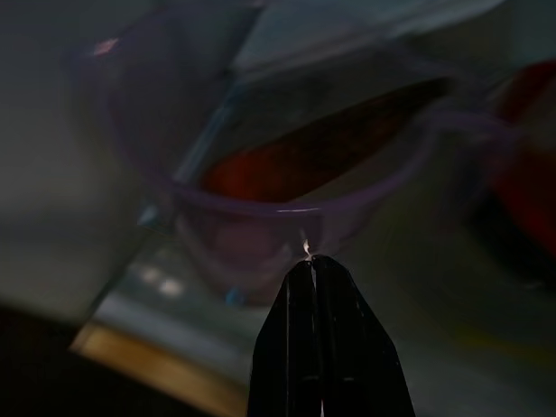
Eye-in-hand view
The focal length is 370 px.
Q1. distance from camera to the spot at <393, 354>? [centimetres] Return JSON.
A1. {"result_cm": 6.9}

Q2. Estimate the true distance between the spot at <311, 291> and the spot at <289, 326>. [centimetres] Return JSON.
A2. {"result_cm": 1.3}

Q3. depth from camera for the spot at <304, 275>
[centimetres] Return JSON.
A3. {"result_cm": 9.2}

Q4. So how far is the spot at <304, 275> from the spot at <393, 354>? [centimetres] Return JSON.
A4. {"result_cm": 3.0}

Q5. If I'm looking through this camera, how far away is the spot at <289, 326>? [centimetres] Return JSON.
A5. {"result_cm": 7.6}

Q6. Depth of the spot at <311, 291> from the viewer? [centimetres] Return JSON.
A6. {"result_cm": 8.6}

